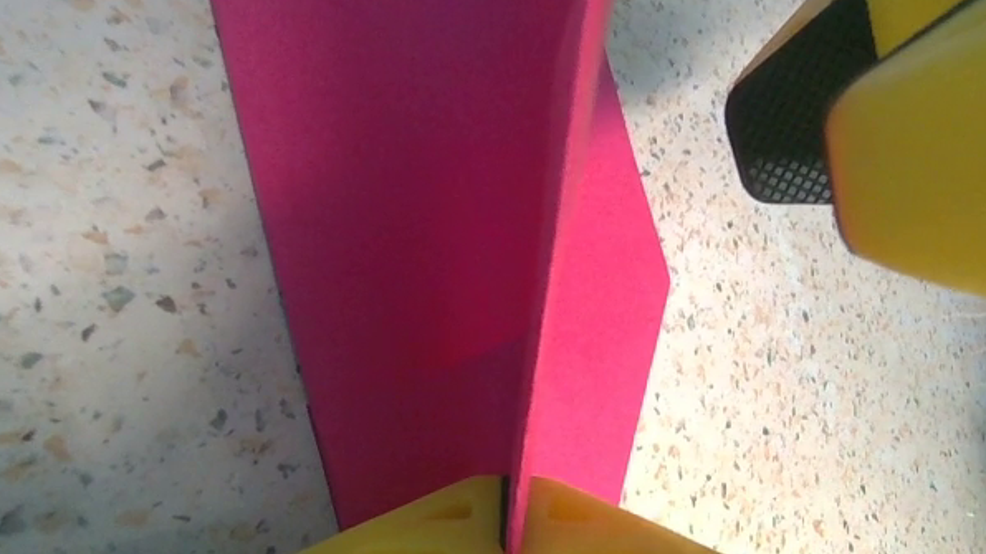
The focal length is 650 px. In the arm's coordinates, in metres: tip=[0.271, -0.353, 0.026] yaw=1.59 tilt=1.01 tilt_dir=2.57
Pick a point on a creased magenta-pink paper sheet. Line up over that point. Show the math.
Creased magenta-pink paper sheet: pixel (470, 267)
Spot straight below the gripper: (448, 507)
Gap right in the image ≈ 0.001 m
Gap up in the image ≈ 0.040 m
Image right, in the arm's axes = (cos(yaw), sin(yaw)) = (cos(1.59), sin(1.59)) = (-0.019, 1.000)
Image up, in the arm's axes = (-sin(yaw), cos(yaw)) = (-1.000, -0.019)
Move = gap right * image right + gap up * image up = 0.001 * (-0.019, 1.000) + 0.040 * (-1.000, -0.019) = (-0.040, 0.000) m
New position = tip + move = (0.271, -0.353) + (-0.040, 0.000) = (0.231, -0.353) m
Length of the move = sqrt((-0.040)^2 + 0.000^2) = 0.040 m
Lined up already (within 0.02 m)? 0.040 >= 0.02, so no
